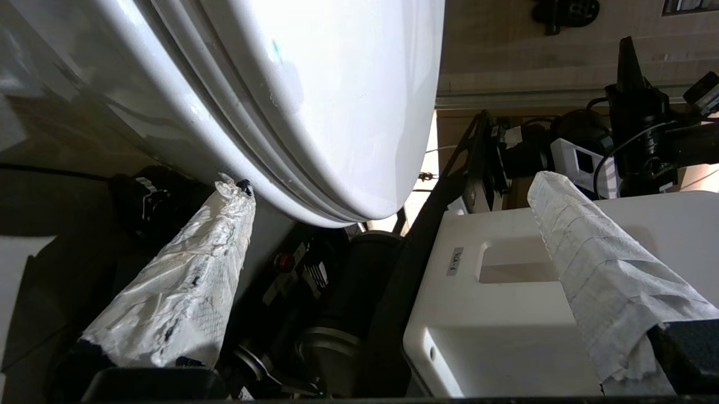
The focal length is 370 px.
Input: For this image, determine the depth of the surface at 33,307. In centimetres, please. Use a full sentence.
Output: The distance from the camera to the surface at 33,307 is 43.4 centimetres.
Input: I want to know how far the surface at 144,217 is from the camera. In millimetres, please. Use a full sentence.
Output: From where the picture was taken, the surface at 144,217 is about 370 millimetres away.
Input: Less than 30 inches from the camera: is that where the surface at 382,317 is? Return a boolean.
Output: True
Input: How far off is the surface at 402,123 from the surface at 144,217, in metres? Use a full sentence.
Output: The surface at 144,217 and the surface at 402,123 sit about 0.278 metres from each other.
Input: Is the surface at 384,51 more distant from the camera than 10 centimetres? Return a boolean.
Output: True
